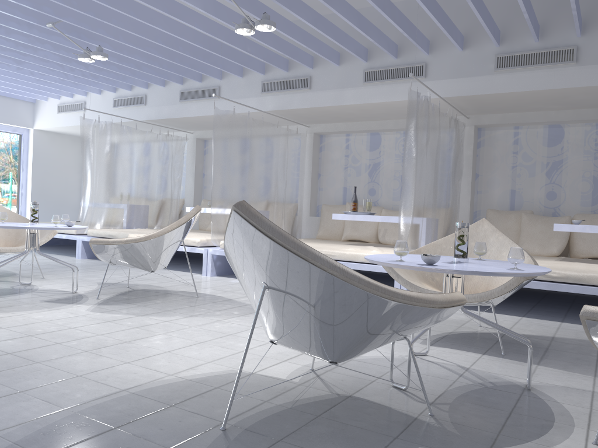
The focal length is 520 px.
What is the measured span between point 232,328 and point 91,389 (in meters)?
1.24

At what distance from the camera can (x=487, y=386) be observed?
90.2 inches

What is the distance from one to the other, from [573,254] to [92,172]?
5.89m

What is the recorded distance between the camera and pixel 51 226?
13.2ft

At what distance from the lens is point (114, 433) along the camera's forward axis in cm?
164

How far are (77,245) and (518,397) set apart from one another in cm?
603

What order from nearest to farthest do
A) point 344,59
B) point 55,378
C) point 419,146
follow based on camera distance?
point 55,378, point 419,146, point 344,59

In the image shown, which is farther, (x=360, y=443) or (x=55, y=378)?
(x=55, y=378)

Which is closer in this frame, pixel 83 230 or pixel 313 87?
pixel 313 87

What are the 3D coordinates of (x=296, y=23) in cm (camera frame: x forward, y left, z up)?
(627, 2, 244)

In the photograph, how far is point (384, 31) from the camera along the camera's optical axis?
224 inches

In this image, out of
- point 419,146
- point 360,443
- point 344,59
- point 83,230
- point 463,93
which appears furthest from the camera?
point 83,230

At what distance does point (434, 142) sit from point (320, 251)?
1.53m

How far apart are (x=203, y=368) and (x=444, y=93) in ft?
13.4

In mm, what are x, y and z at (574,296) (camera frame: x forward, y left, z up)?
(5481, -2914, -763)

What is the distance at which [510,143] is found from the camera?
20.1ft

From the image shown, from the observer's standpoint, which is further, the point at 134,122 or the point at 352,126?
the point at 134,122

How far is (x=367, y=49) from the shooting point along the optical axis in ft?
18.9

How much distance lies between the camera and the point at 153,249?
396 centimetres

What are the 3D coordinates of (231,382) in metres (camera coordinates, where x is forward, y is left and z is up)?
(2.17, 0.28, -0.67)

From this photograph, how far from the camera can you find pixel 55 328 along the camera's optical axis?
9.72 feet

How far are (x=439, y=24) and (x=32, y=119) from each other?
742cm

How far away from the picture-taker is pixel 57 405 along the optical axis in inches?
72.6
